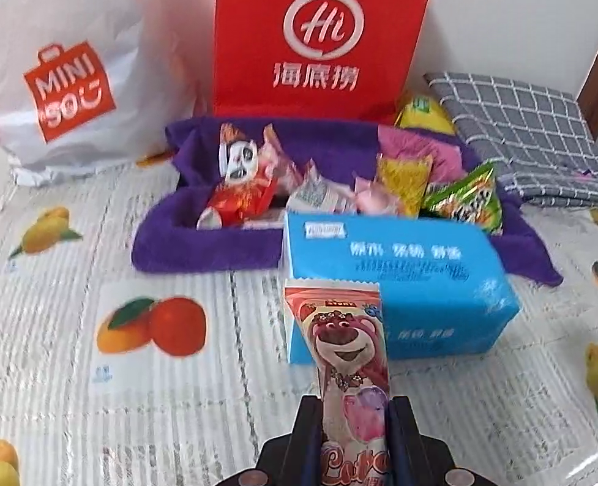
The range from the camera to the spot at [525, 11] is forty-six centimetres.
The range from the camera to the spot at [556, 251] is thirty-six centimetres.
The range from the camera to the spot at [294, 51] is thirty-eight centimetres.
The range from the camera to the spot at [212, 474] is eighteen centimetres.
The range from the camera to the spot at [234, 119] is forty-two centimetres.
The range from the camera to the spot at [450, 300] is twenty-two centimetres.
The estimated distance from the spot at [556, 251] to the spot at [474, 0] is forty centimetres.
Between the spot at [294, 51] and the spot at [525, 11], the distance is forty-one centimetres.
